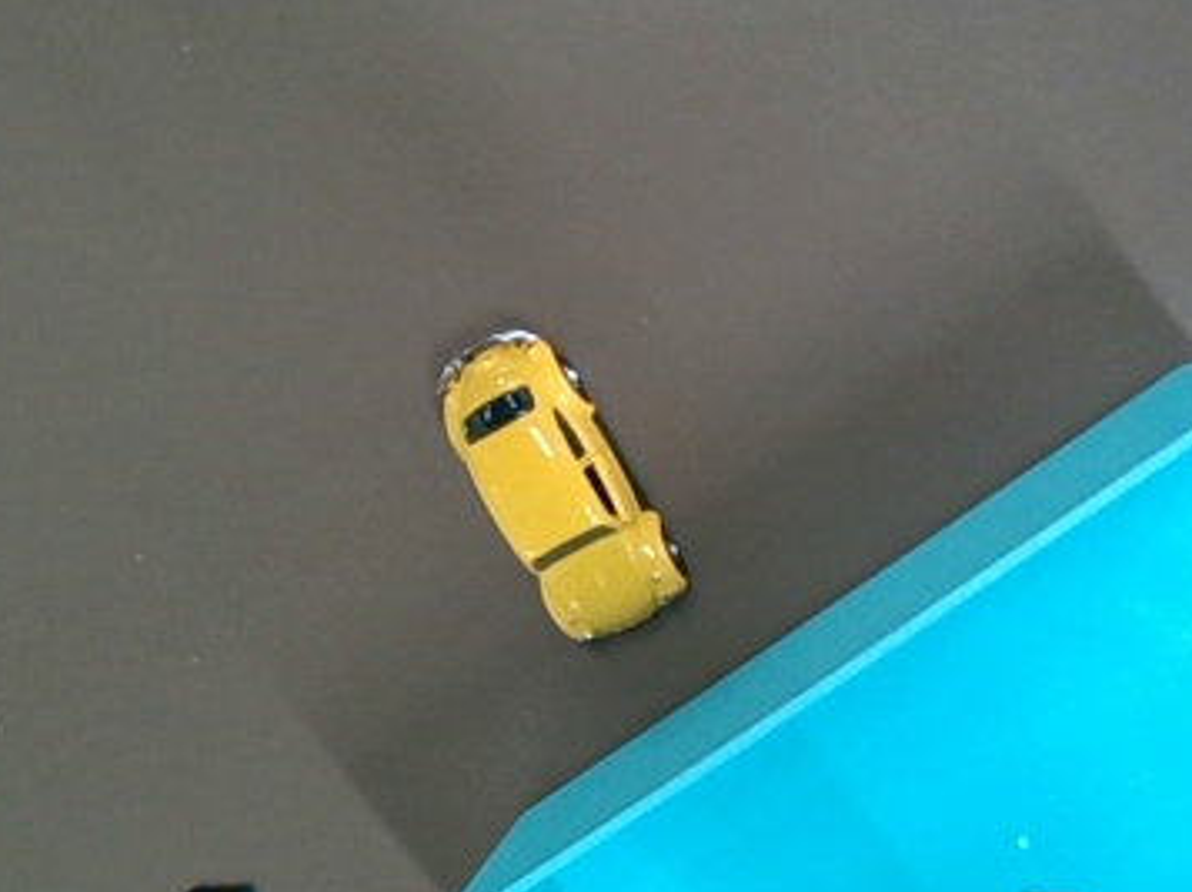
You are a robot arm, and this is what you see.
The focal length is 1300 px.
Prompt: Please tell me how long the yellow beetle car is. Answer in cm.
Response: 10.8 centimeters

Prompt: Would the yellow beetle car go between two walls 2 centimeters apart?
Response: no

